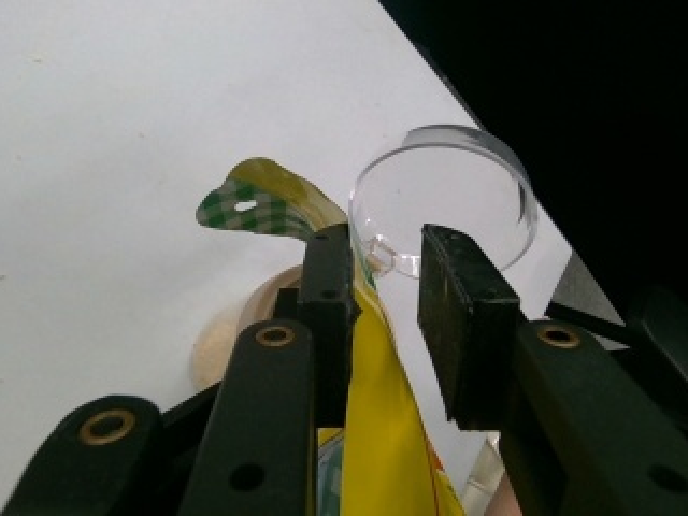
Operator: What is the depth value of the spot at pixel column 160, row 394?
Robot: ~0.256 m
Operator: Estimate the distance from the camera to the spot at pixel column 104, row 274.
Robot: ~0.259 m
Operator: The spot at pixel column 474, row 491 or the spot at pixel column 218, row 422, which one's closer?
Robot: the spot at pixel column 218, row 422
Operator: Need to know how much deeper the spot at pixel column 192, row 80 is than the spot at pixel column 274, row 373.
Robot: ~0.259 m
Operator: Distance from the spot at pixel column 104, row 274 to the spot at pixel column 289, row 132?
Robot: ~0.171 m
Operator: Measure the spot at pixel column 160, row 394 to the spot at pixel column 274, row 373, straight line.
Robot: ~0.219 m
